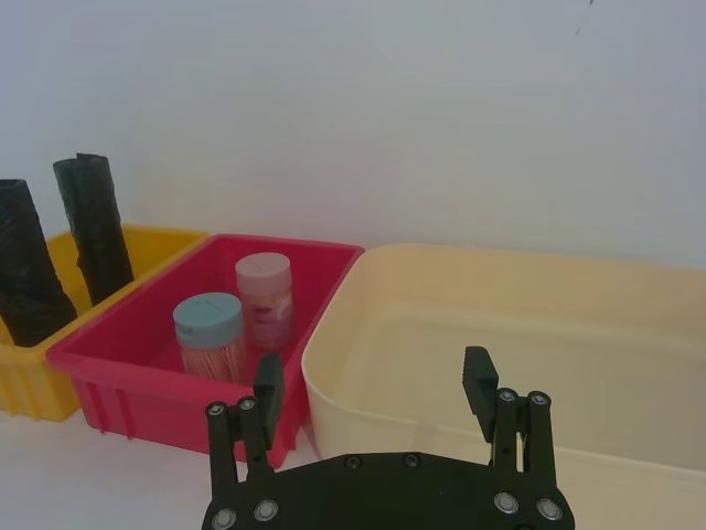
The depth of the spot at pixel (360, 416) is 0.230 m.
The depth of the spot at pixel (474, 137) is 0.438 m.
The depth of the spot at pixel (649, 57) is 0.373 m.
